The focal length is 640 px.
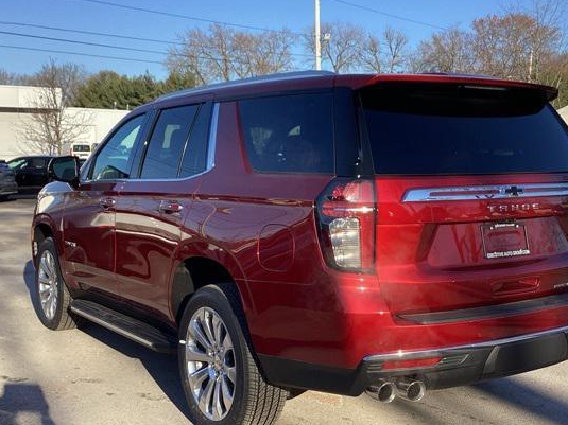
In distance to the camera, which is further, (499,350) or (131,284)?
(131,284)

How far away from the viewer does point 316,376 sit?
118 inches

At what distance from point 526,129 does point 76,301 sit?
3811 mm

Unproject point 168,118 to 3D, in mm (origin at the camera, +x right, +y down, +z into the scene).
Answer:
(-813, -665, 4511)

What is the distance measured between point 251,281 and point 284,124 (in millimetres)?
860

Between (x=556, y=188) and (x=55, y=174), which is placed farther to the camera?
(x=55, y=174)

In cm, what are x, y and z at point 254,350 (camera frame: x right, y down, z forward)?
(-15, 71, 328)

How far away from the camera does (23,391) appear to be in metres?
4.43

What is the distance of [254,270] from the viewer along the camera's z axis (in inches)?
126

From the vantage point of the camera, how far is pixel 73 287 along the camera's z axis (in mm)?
5504

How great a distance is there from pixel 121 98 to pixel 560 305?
6779 centimetres

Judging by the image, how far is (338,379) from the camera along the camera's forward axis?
2.94m

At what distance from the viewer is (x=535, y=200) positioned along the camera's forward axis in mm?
3208

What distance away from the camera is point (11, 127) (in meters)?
41.6

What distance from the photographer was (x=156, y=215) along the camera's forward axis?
13.5 feet

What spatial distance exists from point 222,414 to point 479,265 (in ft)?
5.36

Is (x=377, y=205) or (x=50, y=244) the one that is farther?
(x=50, y=244)

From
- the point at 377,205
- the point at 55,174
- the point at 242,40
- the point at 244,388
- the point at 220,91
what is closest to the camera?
the point at 377,205

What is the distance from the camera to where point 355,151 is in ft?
9.66

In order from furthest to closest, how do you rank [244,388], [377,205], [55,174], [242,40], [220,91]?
[242,40]
[55,174]
[220,91]
[244,388]
[377,205]

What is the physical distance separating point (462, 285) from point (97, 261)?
9.95ft

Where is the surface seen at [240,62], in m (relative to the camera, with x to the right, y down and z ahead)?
(-3.60, -12.49, 52.92)

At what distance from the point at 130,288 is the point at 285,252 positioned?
1876mm
